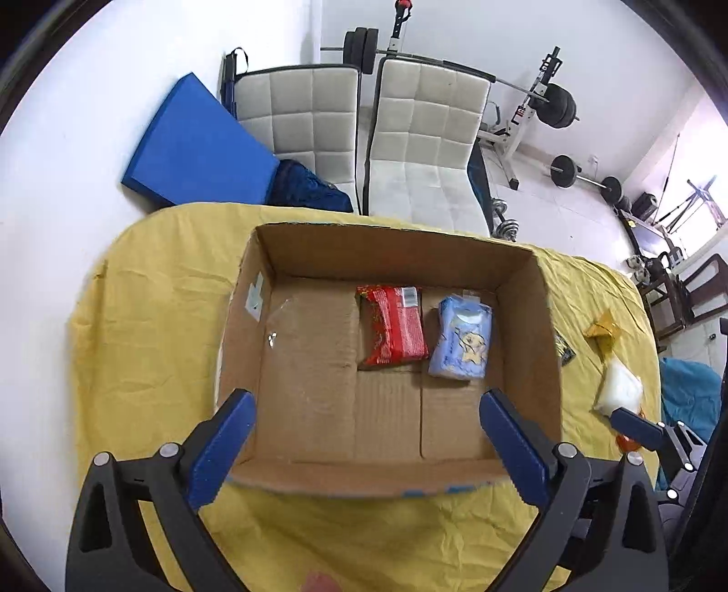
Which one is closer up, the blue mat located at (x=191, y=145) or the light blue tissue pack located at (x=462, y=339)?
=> The light blue tissue pack.
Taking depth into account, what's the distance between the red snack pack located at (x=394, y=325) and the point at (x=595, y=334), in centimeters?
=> Roughly 39.8 centimetres.
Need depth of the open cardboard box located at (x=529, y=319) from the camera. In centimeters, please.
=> Roughly 30.7 centimetres.
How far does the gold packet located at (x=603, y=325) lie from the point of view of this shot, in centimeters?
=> Roughly 38.7 centimetres.
